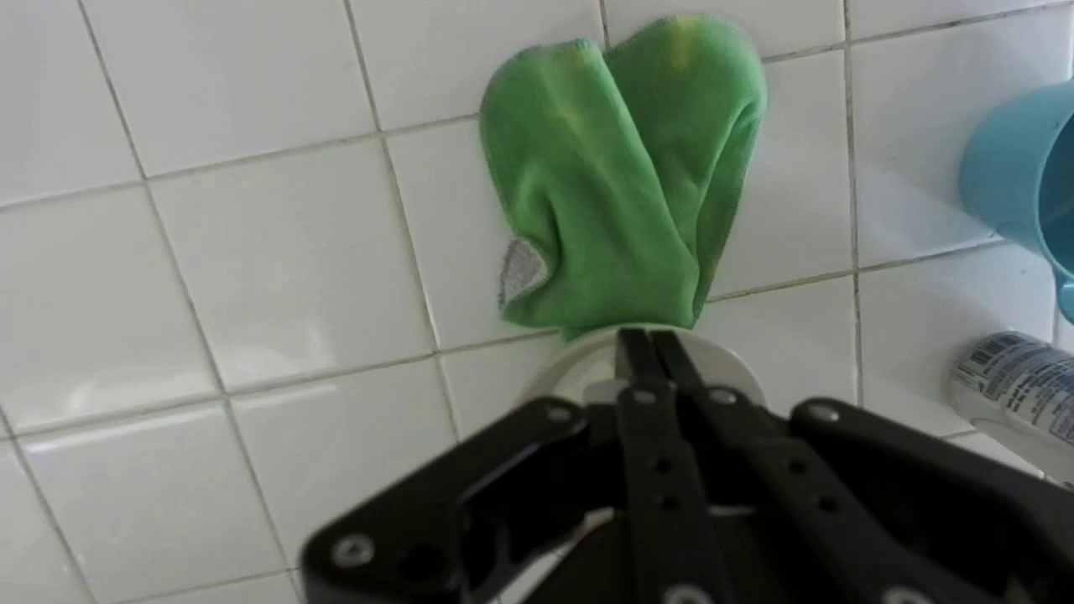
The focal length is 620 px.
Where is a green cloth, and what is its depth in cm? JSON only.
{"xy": [621, 128], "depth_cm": 27.0}
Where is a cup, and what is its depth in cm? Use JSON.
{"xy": [1016, 174], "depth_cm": 26.4}
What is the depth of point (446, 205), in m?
0.298
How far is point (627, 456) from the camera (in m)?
0.099
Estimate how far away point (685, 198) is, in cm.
28.9
